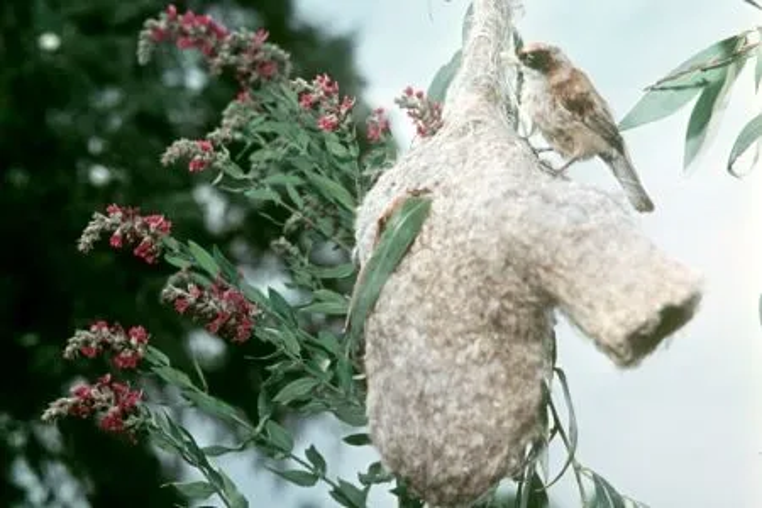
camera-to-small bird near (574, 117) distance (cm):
103.7
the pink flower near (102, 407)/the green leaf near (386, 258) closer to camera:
green leaf
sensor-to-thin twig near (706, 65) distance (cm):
109.1
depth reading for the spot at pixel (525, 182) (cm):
95.4
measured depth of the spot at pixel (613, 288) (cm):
89.7
